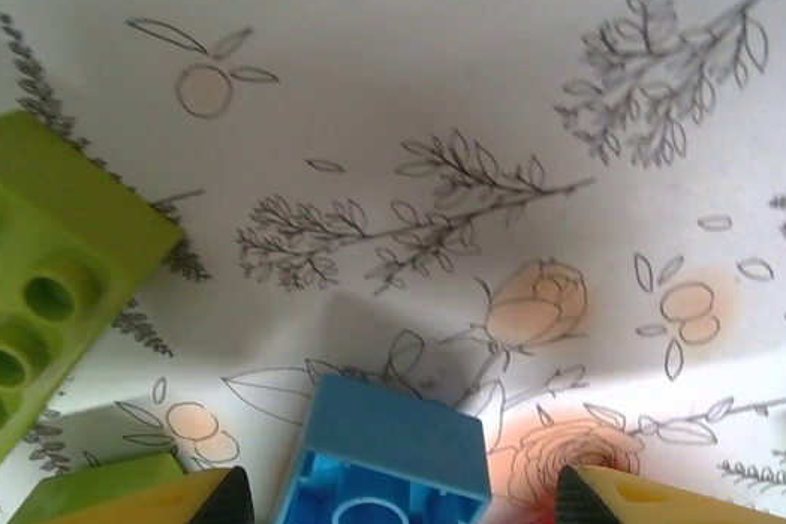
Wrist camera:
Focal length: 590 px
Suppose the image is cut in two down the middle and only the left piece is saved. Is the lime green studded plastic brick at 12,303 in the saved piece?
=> yes
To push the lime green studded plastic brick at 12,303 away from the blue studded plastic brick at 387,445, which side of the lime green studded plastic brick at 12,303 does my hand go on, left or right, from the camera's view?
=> right
